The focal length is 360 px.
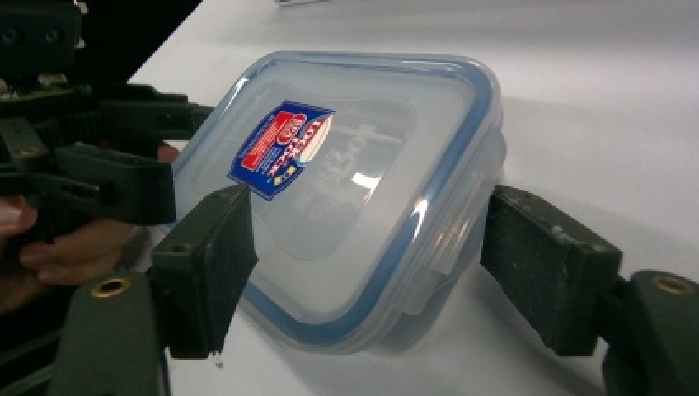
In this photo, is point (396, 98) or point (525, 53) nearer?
point (396, 98)

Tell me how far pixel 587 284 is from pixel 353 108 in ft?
0.29

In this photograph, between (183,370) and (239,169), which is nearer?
(239,169)

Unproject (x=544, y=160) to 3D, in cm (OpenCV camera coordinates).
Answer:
(6.9, -1.3, 12.6)

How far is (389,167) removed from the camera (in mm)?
109

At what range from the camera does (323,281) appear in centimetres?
10.4

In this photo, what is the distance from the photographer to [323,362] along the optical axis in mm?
131

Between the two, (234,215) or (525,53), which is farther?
(525,53)

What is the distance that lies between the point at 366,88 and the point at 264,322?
85 millimetres

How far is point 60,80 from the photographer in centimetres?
18.8

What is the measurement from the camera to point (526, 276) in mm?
79

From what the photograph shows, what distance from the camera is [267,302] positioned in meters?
0.10

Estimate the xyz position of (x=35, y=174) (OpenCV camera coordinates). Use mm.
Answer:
(-112, -8, 127)

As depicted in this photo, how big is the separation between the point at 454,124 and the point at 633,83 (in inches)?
2.87

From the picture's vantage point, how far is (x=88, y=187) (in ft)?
0.40

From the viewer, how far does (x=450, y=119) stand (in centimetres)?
10.6

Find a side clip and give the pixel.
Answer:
[460, 240]

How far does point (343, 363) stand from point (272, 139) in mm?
87
